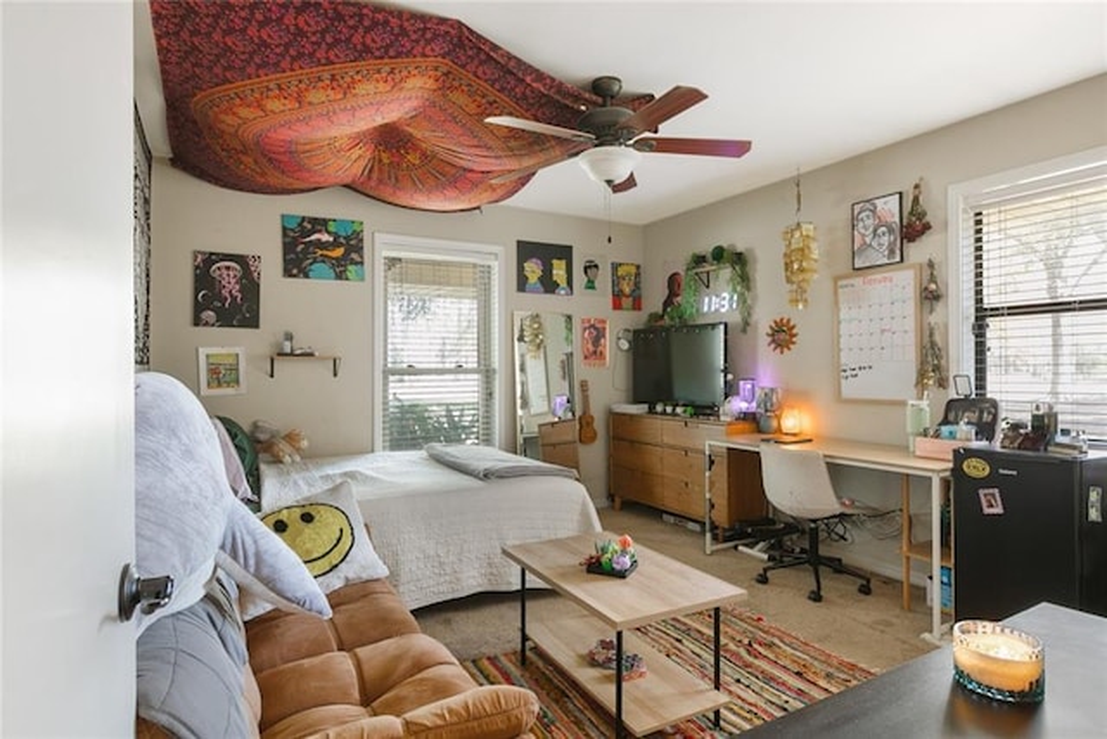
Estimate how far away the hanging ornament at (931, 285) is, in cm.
332.6
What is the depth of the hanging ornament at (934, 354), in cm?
332.0
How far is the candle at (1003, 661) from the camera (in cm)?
74.8
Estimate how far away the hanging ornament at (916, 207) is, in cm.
338.1
